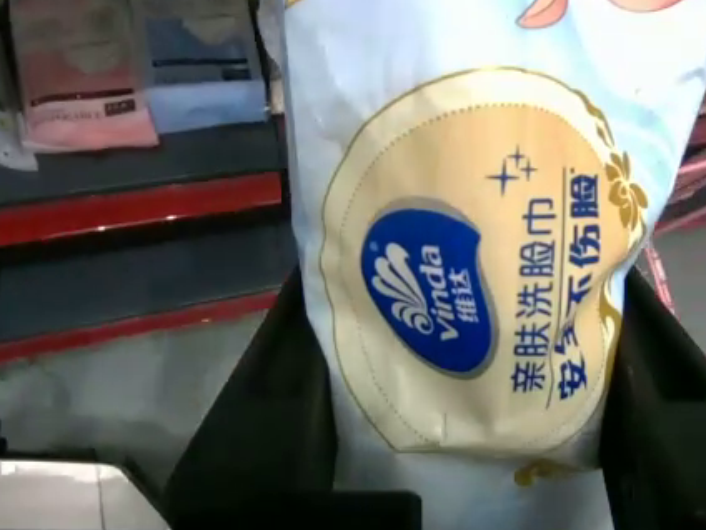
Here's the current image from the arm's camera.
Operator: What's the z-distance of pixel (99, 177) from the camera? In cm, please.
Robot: 58.1 cm.
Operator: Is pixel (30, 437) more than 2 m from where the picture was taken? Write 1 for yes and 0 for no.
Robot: 0
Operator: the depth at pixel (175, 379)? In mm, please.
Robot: 977 mm.
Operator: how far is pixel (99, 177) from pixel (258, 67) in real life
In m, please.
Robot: 0.198 m.
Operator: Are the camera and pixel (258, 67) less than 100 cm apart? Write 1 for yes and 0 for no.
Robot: 1
